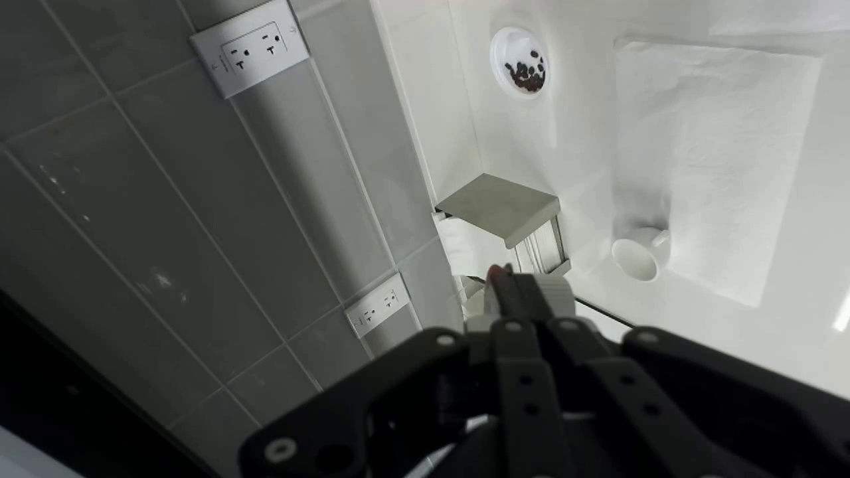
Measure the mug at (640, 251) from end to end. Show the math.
Actual span ≈ 6.6 cm
Endpoints: (635, 279), (645, 227)
Span in the image = √((645 − 635)² + (279 − 227)²) = 53 px
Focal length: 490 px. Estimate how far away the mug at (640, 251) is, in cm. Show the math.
Depth = focal length × actual span / span in the image = 490 × 6.6 / 53 = 61.0 cm
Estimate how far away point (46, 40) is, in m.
0.463
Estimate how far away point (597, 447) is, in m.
0.088
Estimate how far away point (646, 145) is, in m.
0.526
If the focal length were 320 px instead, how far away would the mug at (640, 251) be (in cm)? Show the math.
Depth = focal length × actual span / span in the image = 320 × 6.6 / 53 = 39.8 cm
